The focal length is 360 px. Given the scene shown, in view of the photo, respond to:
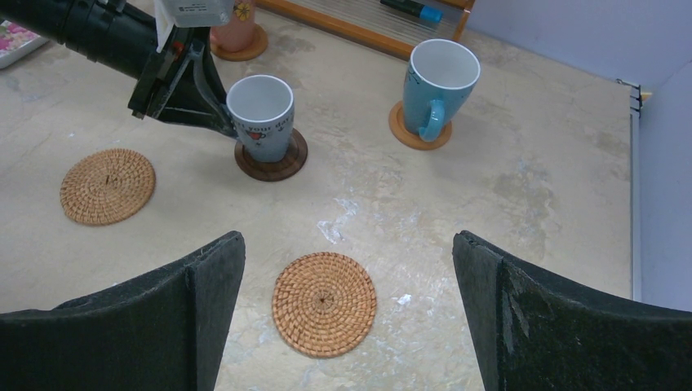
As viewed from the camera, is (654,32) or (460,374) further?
(654,32)

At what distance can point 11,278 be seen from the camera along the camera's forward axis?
0.346 meters

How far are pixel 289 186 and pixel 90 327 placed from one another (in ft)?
1.215

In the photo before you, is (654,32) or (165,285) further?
(654,32)

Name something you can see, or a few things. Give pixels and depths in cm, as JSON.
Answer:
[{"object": "woven coaster", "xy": [324, 303], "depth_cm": 36.2}, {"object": "dark coaster", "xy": [281, 167], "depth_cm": 43.2}]

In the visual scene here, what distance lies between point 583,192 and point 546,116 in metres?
0.133

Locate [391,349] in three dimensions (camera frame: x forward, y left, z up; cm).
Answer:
(35.3, -3.9, -14.8)

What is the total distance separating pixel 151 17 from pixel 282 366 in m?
0.334

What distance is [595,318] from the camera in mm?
63

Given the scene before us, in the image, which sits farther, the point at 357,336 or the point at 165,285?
the point at 357,336

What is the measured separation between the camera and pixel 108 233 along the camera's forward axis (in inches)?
14.84

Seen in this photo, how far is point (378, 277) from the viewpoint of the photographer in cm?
38.7

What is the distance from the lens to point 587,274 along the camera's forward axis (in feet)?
1.364

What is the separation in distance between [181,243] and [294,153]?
0.546ft

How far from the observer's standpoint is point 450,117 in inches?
16.79

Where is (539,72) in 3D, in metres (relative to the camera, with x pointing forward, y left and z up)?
(0.584, -0.311, 0.216)

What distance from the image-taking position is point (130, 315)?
0.072 meters

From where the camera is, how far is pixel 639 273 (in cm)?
42.8
